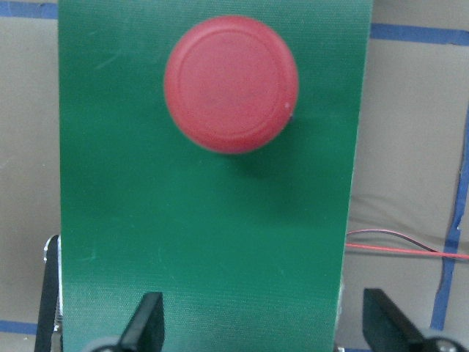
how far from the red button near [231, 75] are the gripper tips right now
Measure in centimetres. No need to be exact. 10 centimetres
